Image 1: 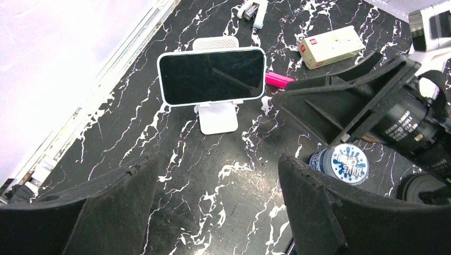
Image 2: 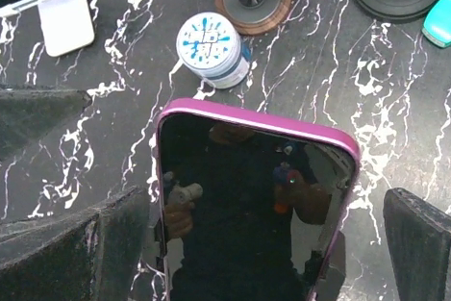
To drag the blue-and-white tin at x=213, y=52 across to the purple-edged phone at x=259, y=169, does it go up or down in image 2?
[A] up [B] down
[B]

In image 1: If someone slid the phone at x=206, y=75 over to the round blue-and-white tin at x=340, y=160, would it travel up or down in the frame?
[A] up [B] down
[B]

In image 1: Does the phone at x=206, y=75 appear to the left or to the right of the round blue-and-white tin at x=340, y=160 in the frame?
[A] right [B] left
[B]

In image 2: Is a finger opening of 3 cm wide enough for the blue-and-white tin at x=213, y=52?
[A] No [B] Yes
[A]

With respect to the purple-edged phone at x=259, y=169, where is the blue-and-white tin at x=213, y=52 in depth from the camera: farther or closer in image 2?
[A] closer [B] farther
[B]

